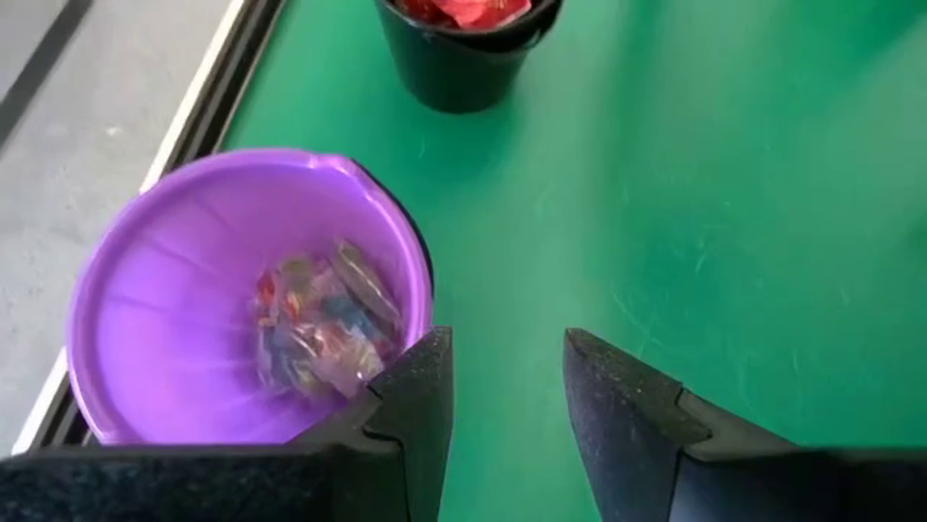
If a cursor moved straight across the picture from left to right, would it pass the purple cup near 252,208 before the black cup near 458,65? Yes.
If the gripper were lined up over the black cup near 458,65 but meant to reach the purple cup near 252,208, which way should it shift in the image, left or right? Left.
